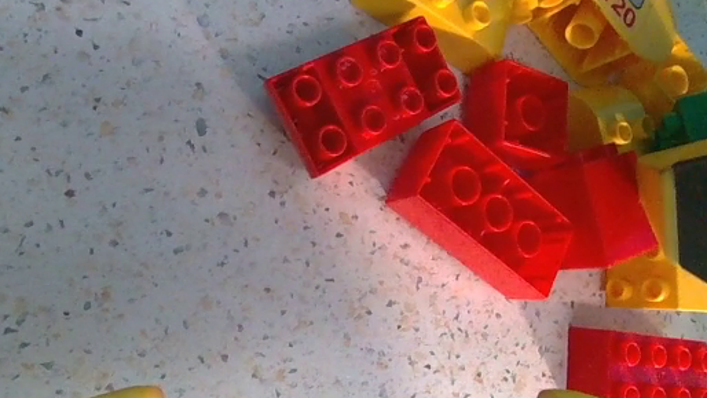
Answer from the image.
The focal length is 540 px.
3D dist the long red lego at <593, 187> to the red lego brick at <358, 97> (metres) ... 0.091
width across the red lego brick at <358, 97> (metres) ... 0.032
